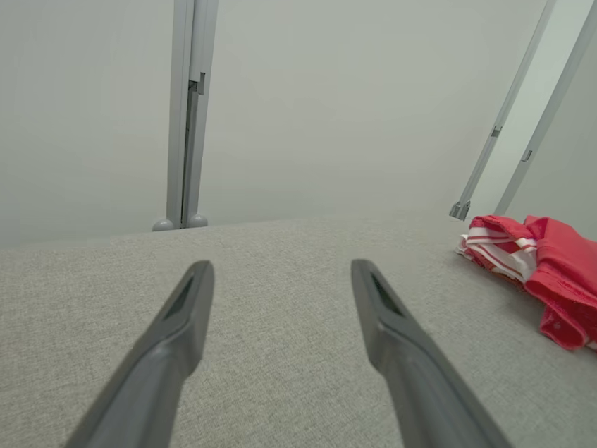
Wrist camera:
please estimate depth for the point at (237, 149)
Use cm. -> 68.6 cm
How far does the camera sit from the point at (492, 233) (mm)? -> 376 mm
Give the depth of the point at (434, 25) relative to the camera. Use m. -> 0.835 m
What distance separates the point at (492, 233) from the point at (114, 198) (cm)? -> 56.4 cm
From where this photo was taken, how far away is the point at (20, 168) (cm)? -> 48.0 cm
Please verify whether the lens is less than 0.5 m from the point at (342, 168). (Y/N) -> N
